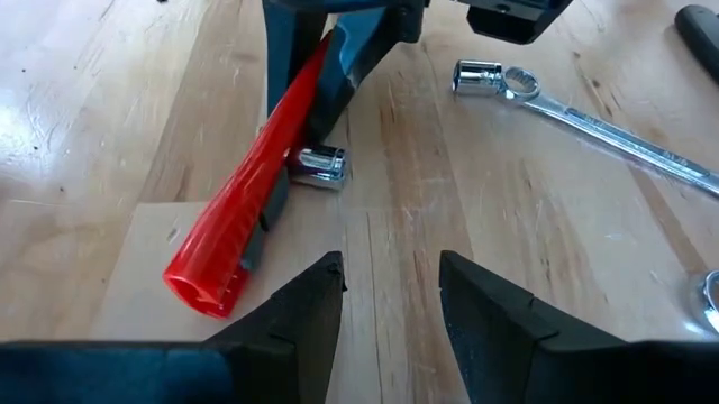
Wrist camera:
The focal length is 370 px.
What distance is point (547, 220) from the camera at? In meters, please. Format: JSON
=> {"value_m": 0.145}
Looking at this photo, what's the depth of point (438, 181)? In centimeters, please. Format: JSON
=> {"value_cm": 15.5}
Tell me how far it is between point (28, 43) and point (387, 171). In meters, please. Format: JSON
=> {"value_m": 0.221}
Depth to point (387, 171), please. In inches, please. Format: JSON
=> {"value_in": 6.2}
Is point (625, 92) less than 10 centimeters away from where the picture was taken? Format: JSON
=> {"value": false}
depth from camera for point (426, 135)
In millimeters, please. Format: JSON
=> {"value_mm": 170}
